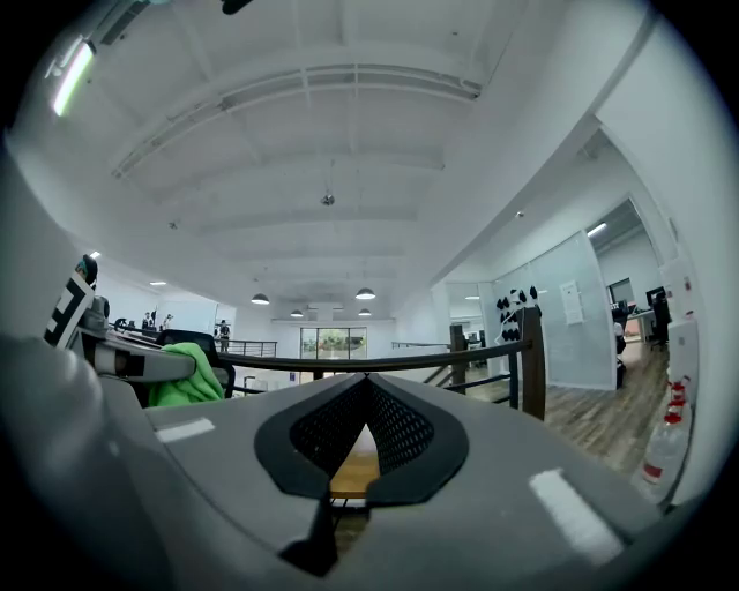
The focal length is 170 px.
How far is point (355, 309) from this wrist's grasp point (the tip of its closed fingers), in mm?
6022

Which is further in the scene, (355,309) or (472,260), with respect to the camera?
(355,309)

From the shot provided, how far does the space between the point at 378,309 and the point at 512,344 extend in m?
5.01

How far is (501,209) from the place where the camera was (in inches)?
50.41

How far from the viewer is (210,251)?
353.8 centimetres

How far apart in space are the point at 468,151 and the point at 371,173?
142.1cm

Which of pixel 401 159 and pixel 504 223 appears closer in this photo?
pixel 504 223

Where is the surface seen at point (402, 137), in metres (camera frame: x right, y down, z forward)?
(0.419, -2.039, 1.874)

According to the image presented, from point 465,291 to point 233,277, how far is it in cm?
625.6

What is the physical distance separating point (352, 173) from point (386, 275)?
10.952 feet

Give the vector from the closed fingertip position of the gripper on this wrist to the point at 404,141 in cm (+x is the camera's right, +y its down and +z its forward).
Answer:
(46.3, -207.6, 181.4)

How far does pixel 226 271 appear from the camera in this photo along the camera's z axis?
4068 millimetres

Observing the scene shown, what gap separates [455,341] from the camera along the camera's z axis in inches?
92.58

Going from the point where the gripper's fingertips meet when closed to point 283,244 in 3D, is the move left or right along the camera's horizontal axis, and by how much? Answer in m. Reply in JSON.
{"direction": "left", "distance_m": 2.077}

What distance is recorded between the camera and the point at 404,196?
287.4 cm

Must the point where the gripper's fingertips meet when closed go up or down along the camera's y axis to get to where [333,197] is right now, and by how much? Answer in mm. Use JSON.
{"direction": "up", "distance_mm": 1218}

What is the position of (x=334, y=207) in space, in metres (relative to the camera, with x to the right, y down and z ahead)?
(-0.682, -1.546, 3.026)

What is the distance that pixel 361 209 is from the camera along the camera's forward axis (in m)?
3.13

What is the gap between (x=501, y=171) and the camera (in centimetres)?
118.2

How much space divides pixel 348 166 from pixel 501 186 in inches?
80.96

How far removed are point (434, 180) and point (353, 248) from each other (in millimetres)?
2385

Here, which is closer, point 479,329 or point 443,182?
point 443,182

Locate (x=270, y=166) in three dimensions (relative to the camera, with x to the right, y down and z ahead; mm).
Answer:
(-1496, -1847, 2071)

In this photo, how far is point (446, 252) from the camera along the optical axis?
2.41 metres

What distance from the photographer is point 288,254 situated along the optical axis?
4203 mm

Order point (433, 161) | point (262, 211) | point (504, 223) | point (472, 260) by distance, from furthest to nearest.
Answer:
1. point (472, 260)
2. point (262, 211)
3. point (433, 161)
4. point (504, 223)

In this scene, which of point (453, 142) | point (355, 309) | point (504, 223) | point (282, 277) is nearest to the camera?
point (504, 223)
